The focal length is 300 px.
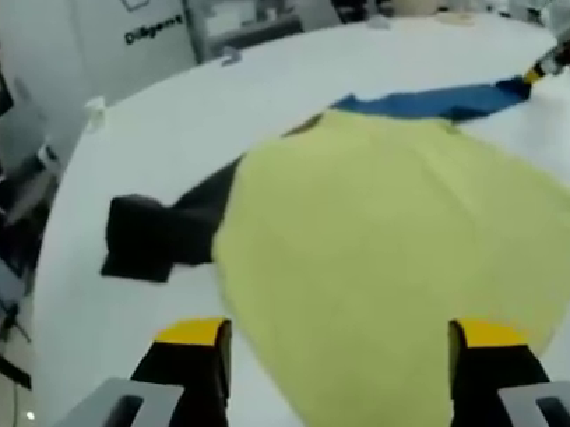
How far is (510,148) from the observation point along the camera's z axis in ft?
1.019

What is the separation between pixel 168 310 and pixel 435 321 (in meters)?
0.231

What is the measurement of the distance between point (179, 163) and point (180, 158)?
0.56 inches

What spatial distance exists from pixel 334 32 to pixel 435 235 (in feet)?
3.354

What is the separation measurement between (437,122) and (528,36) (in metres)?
1.145

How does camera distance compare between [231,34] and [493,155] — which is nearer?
[493,155]

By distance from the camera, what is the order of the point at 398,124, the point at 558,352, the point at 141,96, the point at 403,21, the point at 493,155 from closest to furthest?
the point at 558,352, the point at 493,155, the point at 398,124, the point at 141,96, the point at 403,21

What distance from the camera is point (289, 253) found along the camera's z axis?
269 mm

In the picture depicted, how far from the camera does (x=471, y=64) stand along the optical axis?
557 millimetres

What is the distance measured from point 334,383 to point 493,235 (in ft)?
0.638

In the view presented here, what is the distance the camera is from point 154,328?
0.802 feet

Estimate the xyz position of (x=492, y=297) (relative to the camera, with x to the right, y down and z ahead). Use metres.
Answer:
(0.161, 0.072, 0.189)

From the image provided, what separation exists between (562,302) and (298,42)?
1049 mm

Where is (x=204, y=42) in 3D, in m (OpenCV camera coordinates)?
(-0.632, -1.197, 1.835)

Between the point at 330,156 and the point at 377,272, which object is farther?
the point at 330,156

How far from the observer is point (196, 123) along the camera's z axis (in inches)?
21.39

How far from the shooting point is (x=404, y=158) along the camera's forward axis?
0.331 metres

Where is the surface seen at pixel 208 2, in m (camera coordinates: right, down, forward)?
(-0.773, -1.821, 2.088)

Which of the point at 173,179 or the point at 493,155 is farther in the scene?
the point at 173,179

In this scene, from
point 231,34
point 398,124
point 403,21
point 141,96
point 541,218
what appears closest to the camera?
point 541,218

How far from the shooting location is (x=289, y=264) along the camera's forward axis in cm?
26.1

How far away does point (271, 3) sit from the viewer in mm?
2326

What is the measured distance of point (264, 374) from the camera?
199 mm
